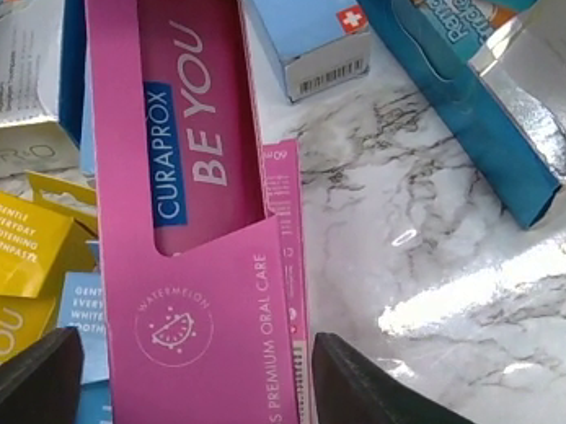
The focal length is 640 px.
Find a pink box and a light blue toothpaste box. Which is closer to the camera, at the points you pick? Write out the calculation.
Pink box: at (203, 384), depth: about 12.3 cm
Light blue toothpaste box: at (312, 22), depth: about 24.5 cm
Compare the depths: 12.3 < 24.5
Closer to the camera: pink box
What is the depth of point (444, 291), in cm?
24.0
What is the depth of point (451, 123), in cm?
25.4
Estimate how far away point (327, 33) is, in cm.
24.3
